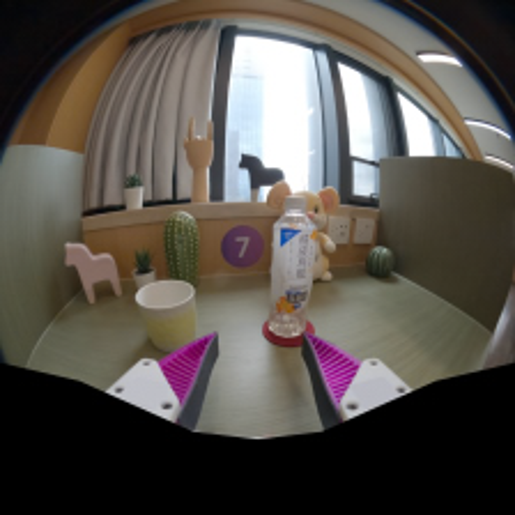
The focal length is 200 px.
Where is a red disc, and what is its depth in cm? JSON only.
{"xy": [277, 341], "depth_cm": 29.4}
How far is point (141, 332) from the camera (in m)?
0.295
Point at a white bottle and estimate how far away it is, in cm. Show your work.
Location: (293, 244)
Edges: (272, 265), (311, 267)
Apparent span = sqrt((311 - 272)^2 + (267 - 265)^2) = 39 px
True span: about 5.3 cm
Distance = focal length * true span / apparent span = 200 * 5.3 / 39 = 27.2 cm
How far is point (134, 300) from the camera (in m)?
0.400
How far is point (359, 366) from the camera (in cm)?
9.0
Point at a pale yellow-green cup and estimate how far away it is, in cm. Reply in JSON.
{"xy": [166, 309], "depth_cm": 23.2}
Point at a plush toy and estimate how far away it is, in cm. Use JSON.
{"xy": [318, 205], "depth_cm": 47.4}
